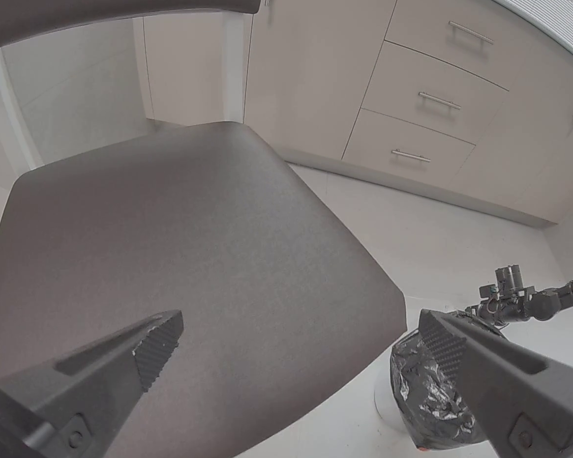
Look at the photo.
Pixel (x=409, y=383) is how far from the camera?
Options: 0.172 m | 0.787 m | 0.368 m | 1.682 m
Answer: 0.368 m
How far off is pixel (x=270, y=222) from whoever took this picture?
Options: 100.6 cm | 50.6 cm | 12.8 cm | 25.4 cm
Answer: 25.4 cm
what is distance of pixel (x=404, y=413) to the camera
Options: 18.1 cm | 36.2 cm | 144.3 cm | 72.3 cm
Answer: 36.2 cm
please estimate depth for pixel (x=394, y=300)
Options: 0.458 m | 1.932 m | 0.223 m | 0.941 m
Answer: 0.223 m
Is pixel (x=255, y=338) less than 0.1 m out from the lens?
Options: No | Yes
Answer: No
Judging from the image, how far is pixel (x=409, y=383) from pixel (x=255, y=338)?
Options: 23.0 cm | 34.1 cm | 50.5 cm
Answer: 34.1 cm
